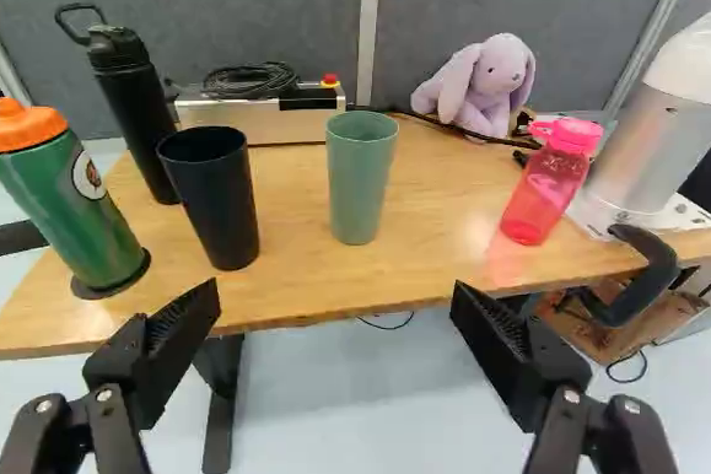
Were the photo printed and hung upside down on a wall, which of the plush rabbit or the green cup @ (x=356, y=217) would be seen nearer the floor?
The plush rabbit

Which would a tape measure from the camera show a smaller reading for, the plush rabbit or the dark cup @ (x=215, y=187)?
The dark cup

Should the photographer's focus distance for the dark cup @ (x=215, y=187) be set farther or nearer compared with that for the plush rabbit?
Nearer

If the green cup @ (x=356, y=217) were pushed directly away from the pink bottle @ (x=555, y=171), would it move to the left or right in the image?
Left

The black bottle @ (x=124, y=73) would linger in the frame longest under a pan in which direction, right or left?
Left

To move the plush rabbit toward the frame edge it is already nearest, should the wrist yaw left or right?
Left

